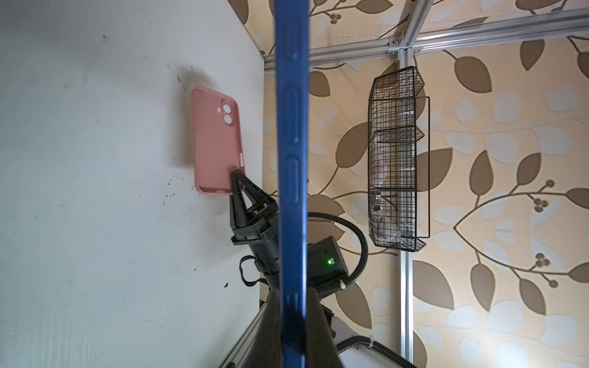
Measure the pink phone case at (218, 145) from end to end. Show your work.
Actual span ≈ 16.9 cm
Edge pixels: (216, 92), (220, 193)
Apparent span = √((220 − 216)² + (193 − 92)²) = 101 px
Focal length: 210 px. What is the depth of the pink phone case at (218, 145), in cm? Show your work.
Distance from the camera = focal length × actual span ÷ apparent span = 210 × 16.9 ÷ 101 = 35.1 cm
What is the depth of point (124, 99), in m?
0.229
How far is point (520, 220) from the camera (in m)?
0.514
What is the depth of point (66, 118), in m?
0.182
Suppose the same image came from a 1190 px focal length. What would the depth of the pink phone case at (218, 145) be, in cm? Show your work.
Distance from the camera = focal length × actual span ÷ apparent span = 1190 × 16.9 ÷ 101 = 199.1 cm
